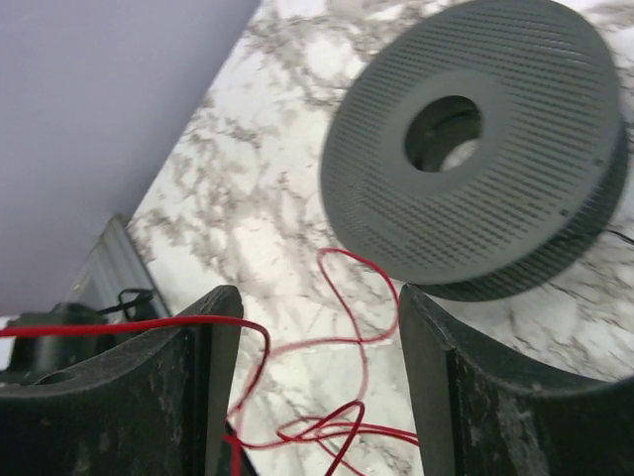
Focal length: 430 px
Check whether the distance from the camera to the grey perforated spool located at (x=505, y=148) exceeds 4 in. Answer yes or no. yes
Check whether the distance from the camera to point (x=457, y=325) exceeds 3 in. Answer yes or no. yes
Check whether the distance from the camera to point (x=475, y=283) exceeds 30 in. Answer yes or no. no
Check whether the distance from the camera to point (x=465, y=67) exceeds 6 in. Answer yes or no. yes
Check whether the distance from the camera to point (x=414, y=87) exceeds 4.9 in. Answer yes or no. yes
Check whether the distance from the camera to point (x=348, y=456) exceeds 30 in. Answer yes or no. no
